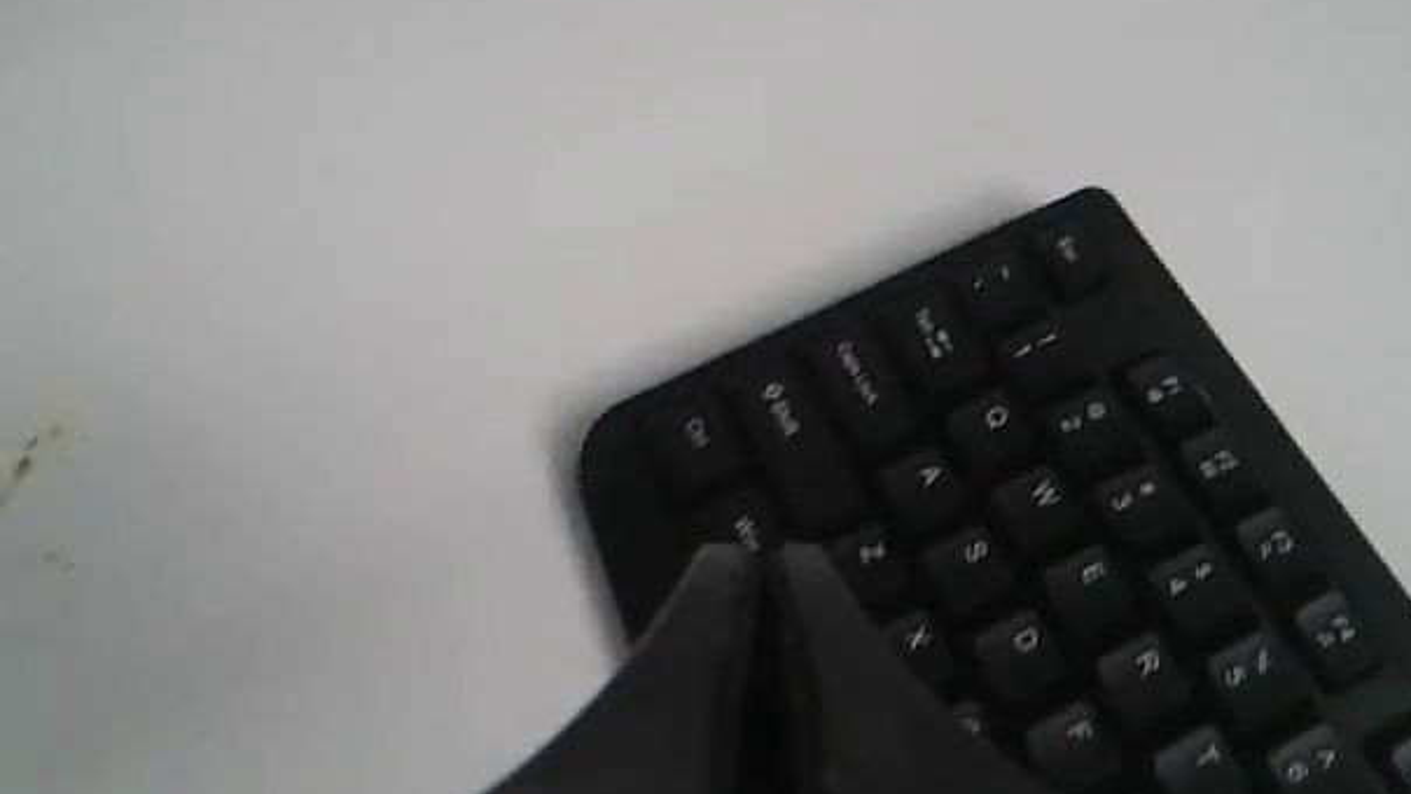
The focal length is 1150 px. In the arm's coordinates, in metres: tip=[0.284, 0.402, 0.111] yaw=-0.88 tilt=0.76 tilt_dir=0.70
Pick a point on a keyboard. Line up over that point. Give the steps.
Keyboard: at (1052, 489)
Where the gripper would land: (745, 772)
Gap right in the picture ≈ 0.063 m
Gap up in the picture ≈ 0.054 m
Picture right, in the arm's axes = (cos(yaw), sin(yaw)) = (cos(-0.88), sin(-0.88)) = (0.637, -0.771)
Picture up, in the arm's axes = (-sin(yaw), cos(yaw)) = (0.771, 0.637)
Move = gap right × picture right + gap up × picture up = 0.063 × (0.637, -0.771) + 0.054 × (0.771, 0.637) = (0.082, -0.014) m
New position = tip + move = (0.284, 0.402) + (0.082, -0.014) = (0.366, 0.388) m
Length of the move = √(0.082² + (-0.014)²) = 0.083 m
Already lined up (within 0.02 m)? 0.083 ≥ 0.02, so no
